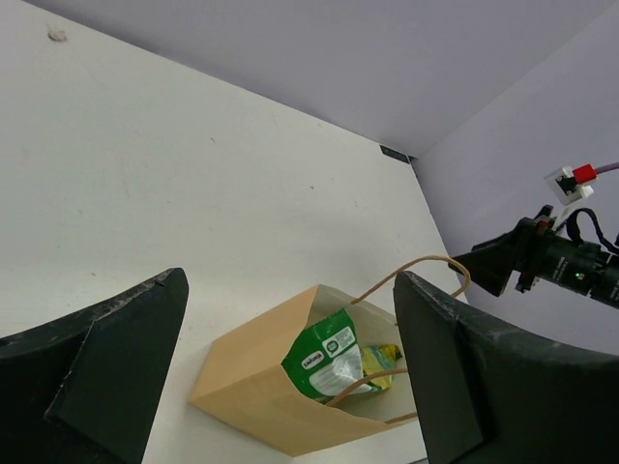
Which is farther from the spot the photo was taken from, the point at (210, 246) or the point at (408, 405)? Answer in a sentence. Of the point at (210, 246) and the point at (408, 405), the more distant from the viewpoint is the point at (210, 246).
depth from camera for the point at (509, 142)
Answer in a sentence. The photo places the point at (509, 142) at a depth of 35.1 in.
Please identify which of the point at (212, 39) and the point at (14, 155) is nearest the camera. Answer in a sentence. Of the point at (212, 39) and the point at (14, 155), the one in front from the camera's view is the point at (14, 155).
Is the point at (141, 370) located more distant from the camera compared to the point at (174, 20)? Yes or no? No.
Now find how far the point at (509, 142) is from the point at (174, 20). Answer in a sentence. In the real scene, the point at (174, 20) and the point at (509, 142) are separated by 30.1 in, point to point.
